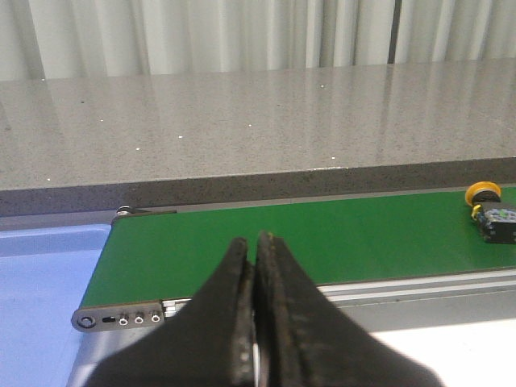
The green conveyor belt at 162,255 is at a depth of 42.5 cm.
